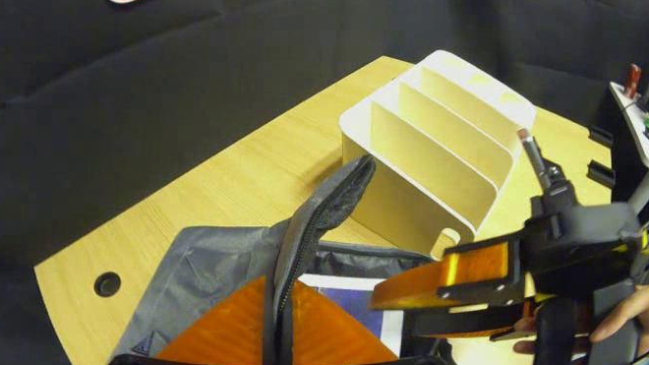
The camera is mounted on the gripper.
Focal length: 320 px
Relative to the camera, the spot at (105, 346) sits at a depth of 329mm.
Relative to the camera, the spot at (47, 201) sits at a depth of 367mm.
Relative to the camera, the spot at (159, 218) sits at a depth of 518mm.
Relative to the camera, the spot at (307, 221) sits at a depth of 146mm.
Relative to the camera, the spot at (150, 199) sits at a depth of 550mm.
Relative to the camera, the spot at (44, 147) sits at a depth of 316mm.
